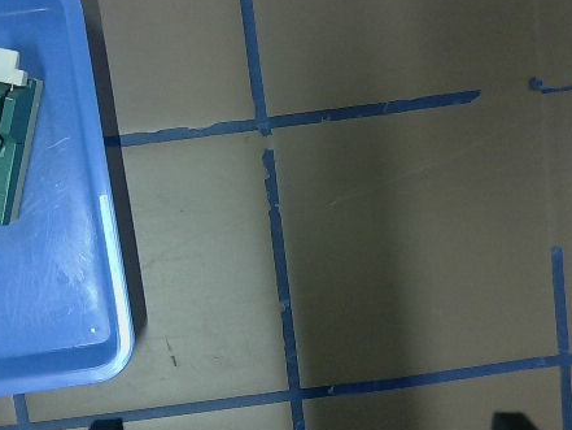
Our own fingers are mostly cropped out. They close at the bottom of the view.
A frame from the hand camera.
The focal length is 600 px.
<question>What distance along the pointing axis separates the jaws from the blue tray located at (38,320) in centimeters?</question>
<answer>35.1 centimetres forward.</answer>
<question>For the blue tray, what's the left/right correction for the gripper in centimeters?</question>
<answer>Looks like 20.1 centimetres left.</answer>
